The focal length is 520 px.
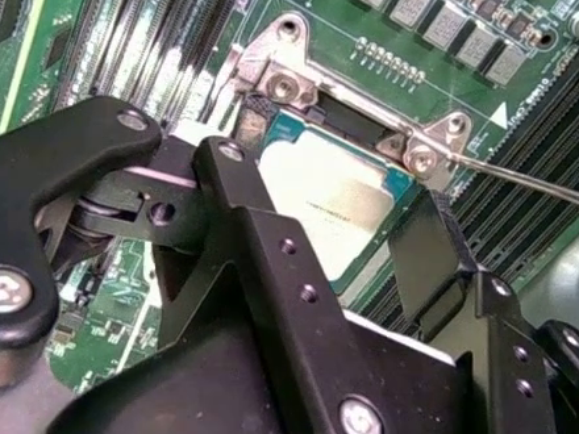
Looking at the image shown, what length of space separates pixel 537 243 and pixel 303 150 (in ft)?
0.287

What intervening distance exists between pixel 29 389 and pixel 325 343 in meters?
0.037

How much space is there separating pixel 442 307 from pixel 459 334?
14mm

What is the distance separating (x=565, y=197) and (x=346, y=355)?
71 mm

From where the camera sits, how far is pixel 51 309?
0.208 ft

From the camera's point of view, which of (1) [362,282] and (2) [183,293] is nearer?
(2) [183,293]

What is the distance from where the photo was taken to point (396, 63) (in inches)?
5.54

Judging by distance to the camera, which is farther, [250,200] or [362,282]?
[362,282]

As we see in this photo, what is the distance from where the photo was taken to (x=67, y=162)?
8.5 centimetres

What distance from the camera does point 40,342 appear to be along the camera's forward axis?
6.2 cm

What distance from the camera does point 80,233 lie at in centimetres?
10.3

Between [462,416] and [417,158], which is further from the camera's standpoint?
[417,158]

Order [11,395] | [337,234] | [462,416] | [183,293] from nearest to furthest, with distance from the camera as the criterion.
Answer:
1. [11,395]
2. [462,416]
3. [183,293]
4. [337,234]

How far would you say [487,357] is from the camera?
0.301 feet

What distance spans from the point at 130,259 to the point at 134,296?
1.7cm

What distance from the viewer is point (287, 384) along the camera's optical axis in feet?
0.219

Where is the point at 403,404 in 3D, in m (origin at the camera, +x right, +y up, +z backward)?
(0.017, -0.028, -0.078)

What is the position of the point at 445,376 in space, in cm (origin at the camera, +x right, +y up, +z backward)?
(2.7, -2.8, -8.9)

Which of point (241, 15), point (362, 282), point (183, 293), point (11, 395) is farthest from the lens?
point (362, 282)

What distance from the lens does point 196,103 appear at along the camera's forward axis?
14.5cm

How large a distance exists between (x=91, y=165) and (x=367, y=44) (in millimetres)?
83

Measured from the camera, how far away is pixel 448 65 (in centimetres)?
14.1

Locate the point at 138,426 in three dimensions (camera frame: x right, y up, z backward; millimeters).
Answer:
(-16, -23, -57)
